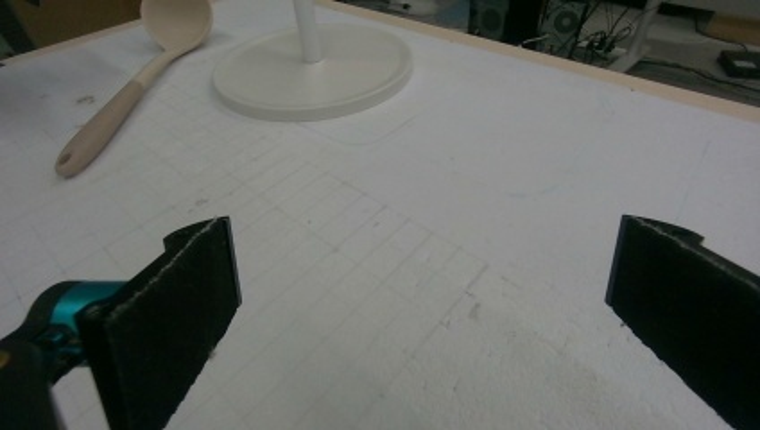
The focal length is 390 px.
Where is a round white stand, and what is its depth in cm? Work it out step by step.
Pixel: (275, 86)
Endpoints: (218, 88), (411, 59)
Span in the image = √((411 − 218)² + (88 − 59)²) = 195 px
Real span ≈ 19.5 cm
Distance = focal length × real span ÷ span in the image = 390 × 19.5 ÷ 195 = 39.0 cm
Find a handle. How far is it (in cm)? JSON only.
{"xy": [88, 142], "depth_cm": 31.2}
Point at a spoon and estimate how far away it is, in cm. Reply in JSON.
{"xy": [178, 20], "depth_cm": 48.4}
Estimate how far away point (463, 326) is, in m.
0.198
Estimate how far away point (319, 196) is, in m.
0.273
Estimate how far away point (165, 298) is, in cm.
6.4
